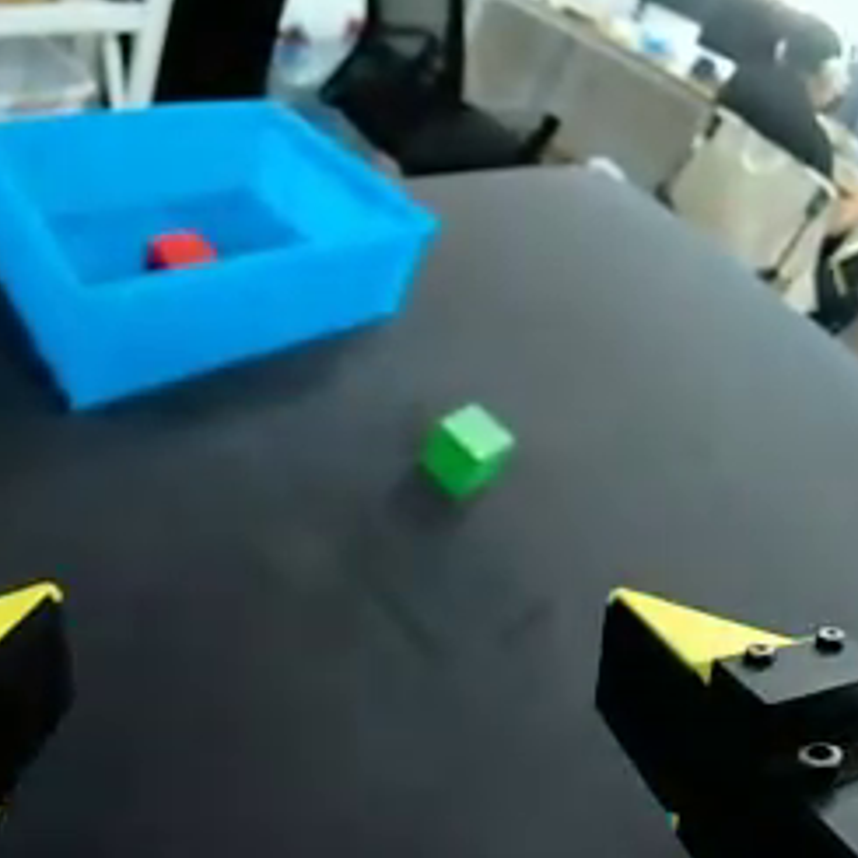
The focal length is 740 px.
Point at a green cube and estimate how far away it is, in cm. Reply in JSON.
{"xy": [467, 450], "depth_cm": 34.8}
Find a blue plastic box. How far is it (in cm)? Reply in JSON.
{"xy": [267, 169], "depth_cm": 51.9}
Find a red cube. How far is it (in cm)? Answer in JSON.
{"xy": [173, 243], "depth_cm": 40.3}
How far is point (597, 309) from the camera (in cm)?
57.2
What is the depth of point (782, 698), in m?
0.06
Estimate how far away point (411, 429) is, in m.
0.39
